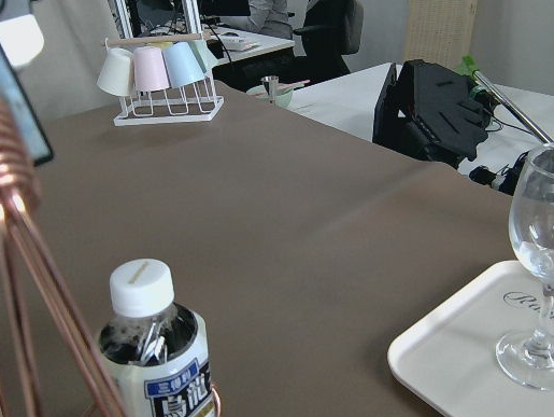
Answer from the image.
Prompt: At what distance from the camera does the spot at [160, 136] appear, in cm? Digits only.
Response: 104.2

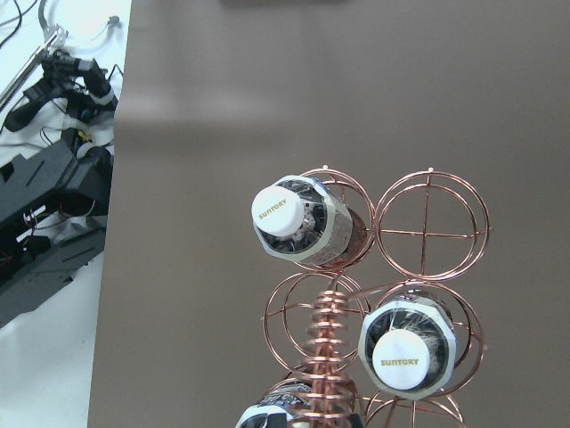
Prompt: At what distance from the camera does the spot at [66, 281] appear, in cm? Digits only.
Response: 74.4

